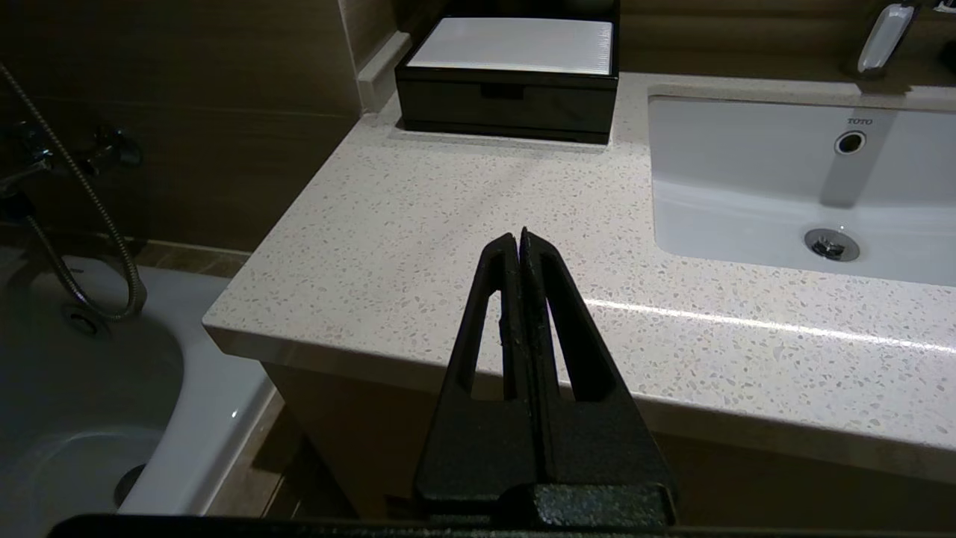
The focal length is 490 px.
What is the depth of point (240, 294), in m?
0.367
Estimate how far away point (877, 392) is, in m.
0.283
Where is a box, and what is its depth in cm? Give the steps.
Location: (512, 81)
Opposite edges: (394, 70), (619, 72)
Size in the image = √((619 - 394)² + (72 - 70)²) = 225 px
Physical size ≈ 22.0 cm
Depth = focal length × physical size / size in the image = 490 × 22.0 / 225 = 47.9 cm
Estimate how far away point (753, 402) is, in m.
0.282
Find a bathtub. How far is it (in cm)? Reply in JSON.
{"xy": [89, 418], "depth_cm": 90.6}
